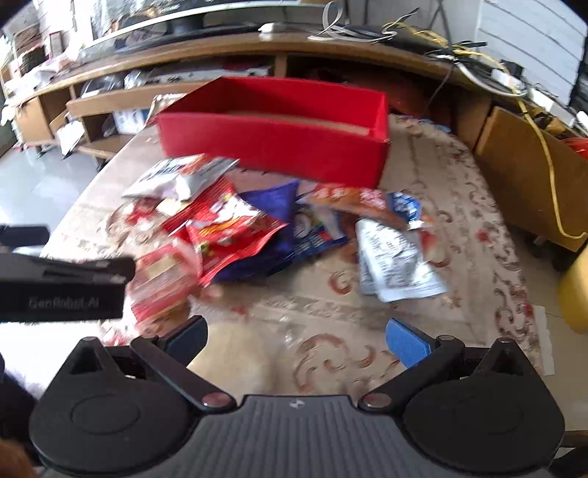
Query: how far away is the surface at (x=328, y=271) from the camera in this shot
Measure in meters.
Result: 0.234 meters.
Query: Which one is more distant from the lens: the dark blue bag seen at (x=279, y=200) or the white sachet seen at (x=393, y=265)?
Result: The dark blue bag.
Query: Identify the one closer to the camera: the red box seen at (x=279, y=140) or the surface at (x=413, y=285).
Result: The surface at (x=413, y=285).
